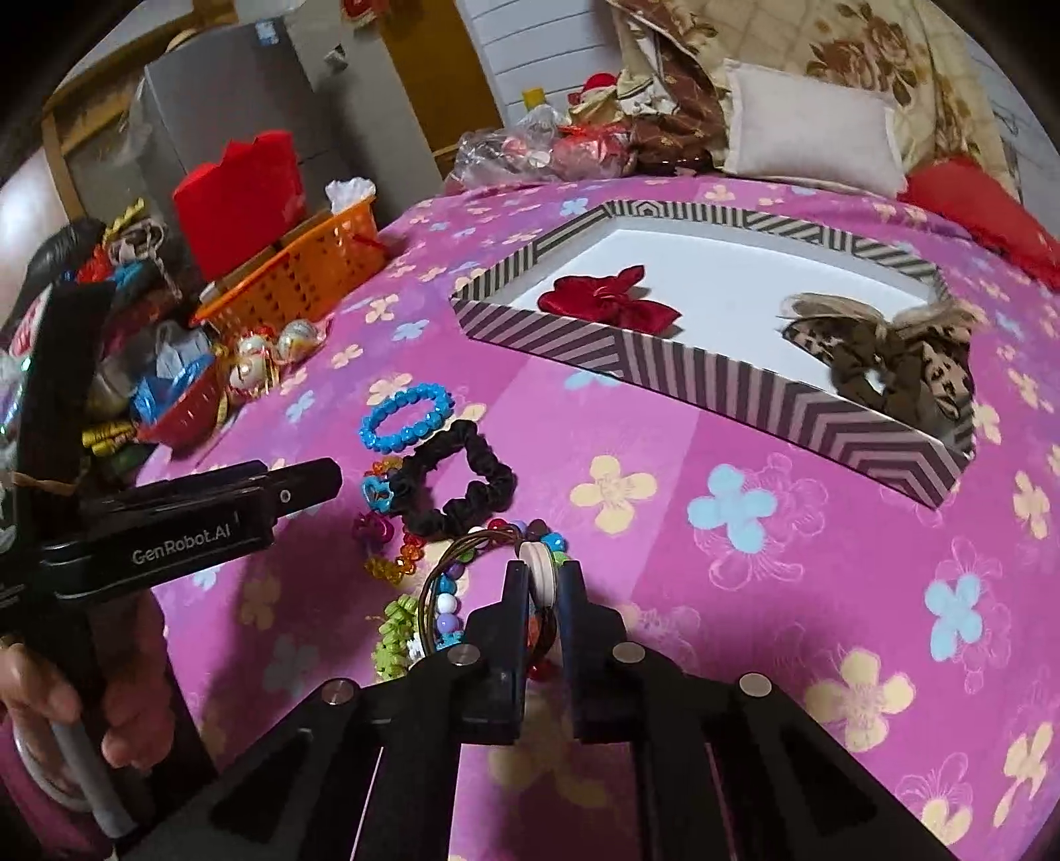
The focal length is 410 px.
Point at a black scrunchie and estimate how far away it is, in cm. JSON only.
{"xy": [458, 515], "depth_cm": 17.9}
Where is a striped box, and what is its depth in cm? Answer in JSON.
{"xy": [885, 450], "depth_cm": 12.2}
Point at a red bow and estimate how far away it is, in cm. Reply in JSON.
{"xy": [597, 300], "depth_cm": 24.1}
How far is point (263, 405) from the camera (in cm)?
37.0
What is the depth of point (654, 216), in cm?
33.7
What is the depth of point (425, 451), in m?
0.217
